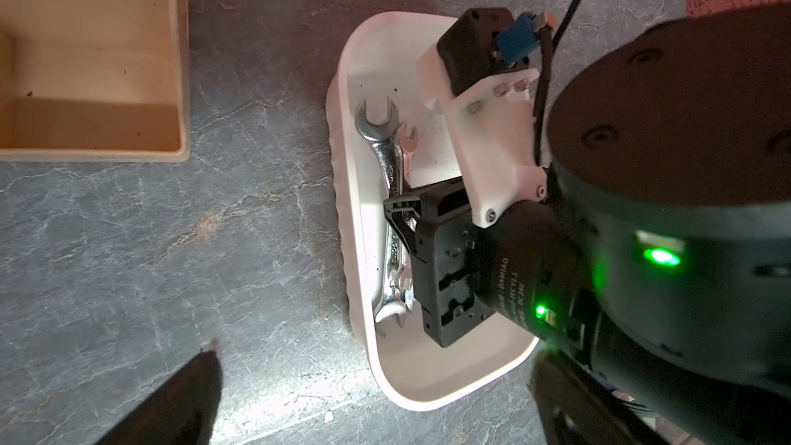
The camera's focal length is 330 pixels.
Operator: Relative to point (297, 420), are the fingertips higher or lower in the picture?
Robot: higher
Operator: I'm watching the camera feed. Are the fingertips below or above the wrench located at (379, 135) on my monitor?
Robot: below
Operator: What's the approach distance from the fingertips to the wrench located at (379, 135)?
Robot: 7.4 inches
